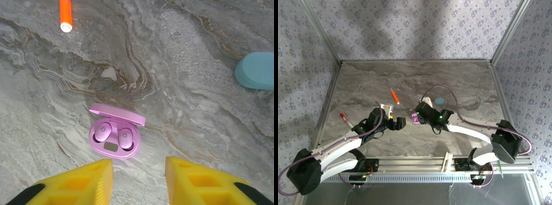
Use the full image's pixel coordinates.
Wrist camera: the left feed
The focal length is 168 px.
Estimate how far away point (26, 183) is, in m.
0.196
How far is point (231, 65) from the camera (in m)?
0.218
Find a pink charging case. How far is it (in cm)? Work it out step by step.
Pixel: (112, 147)
Opposite edges: (91, 126), (140, 137)
Size in pixels = √((140 − 91)² + (137 − 126)²) = 50 px
Real size ≈ 5.6 cm
Depth = focal length × real size ÷ size in pixels = 168 × 5.6 ÷ 50 = 18.8 cm
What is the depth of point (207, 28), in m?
0.232
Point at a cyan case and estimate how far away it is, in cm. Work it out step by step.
Pixel: (256, 70)
Opposite edges: (253, 52), (253, 88)
Size in pixels = 88 − 52 = 36 px
Real size ≈ 4.2 cm
Depth = focal length × real size ÷ size in pixels = 168 × 4.2 ÷ 36 = 19.6 cm
